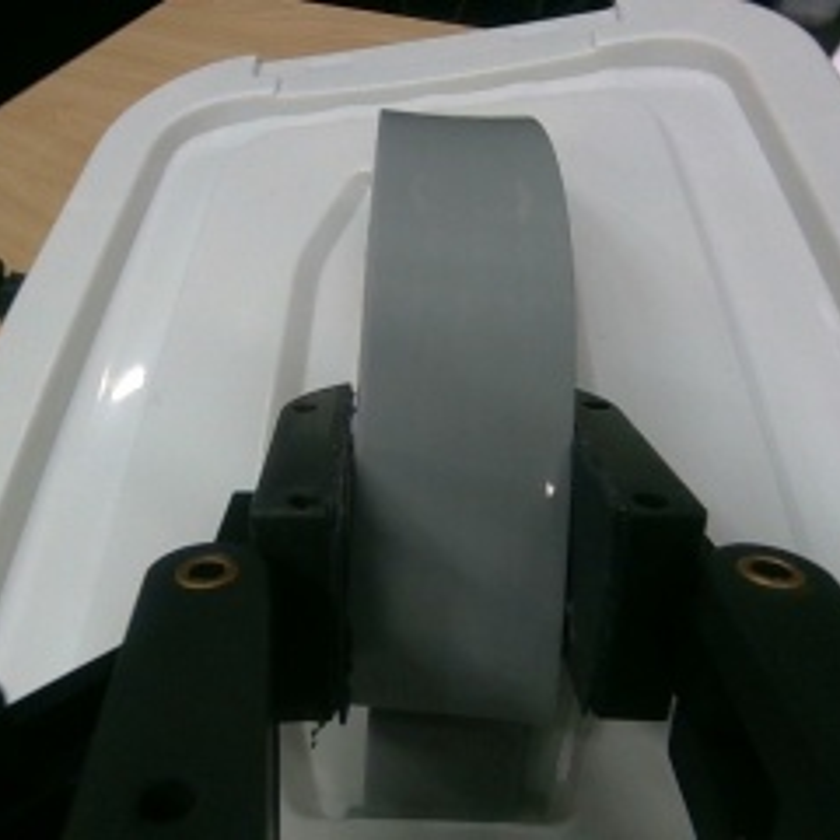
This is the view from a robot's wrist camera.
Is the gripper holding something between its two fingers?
Yes, the gripper has an object held between its two fingers.

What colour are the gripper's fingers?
The gripper's fingers are black.

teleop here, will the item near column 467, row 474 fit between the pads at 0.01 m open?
No.

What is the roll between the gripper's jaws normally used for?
It looks like a roll of tape, which is normally used for sticking, sealing or repairing things.

